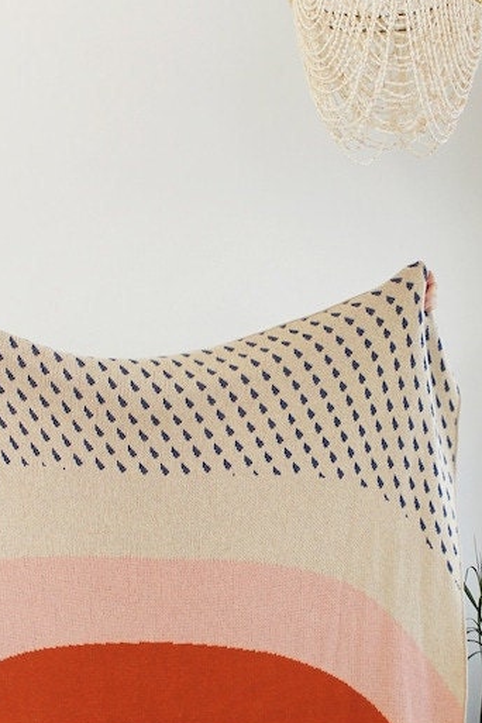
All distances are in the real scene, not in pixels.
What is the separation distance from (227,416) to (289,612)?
368mm

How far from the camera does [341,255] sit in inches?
128

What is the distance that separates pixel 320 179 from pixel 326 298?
0.96 ft

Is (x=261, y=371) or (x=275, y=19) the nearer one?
(x=261, y=371)

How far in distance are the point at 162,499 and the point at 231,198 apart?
1.05 meters

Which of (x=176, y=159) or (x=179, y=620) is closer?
(x=179, y=620)

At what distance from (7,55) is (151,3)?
0.37m

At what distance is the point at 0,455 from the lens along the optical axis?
7.55 feet

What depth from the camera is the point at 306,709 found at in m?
2.34

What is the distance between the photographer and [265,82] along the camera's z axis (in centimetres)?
326

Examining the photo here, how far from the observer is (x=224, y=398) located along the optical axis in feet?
7.84

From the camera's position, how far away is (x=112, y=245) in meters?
3.10

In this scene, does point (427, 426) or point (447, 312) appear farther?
point (447, 312)

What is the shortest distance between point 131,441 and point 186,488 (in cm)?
13

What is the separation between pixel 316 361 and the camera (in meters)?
2.39

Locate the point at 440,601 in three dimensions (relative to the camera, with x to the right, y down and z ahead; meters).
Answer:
(0.35, 0.43, 2.33)

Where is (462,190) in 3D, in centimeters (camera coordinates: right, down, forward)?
(56, -43, 336)

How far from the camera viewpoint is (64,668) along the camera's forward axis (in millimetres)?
2293

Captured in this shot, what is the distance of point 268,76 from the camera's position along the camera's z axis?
3259mm

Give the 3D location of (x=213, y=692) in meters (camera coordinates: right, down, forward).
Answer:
(-0.05, 0.59, 2.34)

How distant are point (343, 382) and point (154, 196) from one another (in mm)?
949
